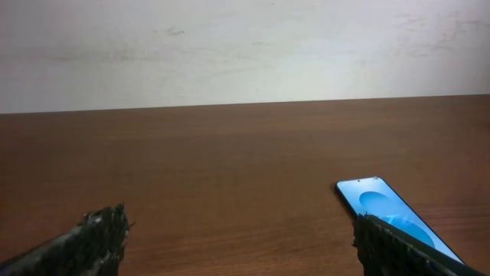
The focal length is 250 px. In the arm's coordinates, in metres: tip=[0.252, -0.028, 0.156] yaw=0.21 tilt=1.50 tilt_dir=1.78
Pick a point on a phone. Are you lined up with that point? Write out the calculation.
Phone: at (368, 195)
Going straight down, the gripper lands: below the image
Offset right in the image ≈ 0.169 m
Offset up in the image ≈ 0.193 m
Image right, in the arm's axes = (cos(yaw), sin(yaw)) = (cos(0.21), sin(0.21)) = (0.978, 0.208)
Image up, in the arm's axes = (-sin(yaw), cos(yaw)) = (-0.208, 0.978)
Move = offset right × image right + offset up × image up = 0.169 × (0.978, 0.208) + 0.193 × (-0.208, 0.978) = (0.125, 0.224) m
Target = tip + move = (0.252, -0.028) + (0.125, 0.224) = (0.377, 0.196) m
Distance to move = √(0.125² + 0.224²) = 0.257 m
Lined up (within 0.02 m)? 0.257 ≥ 0.02, so no
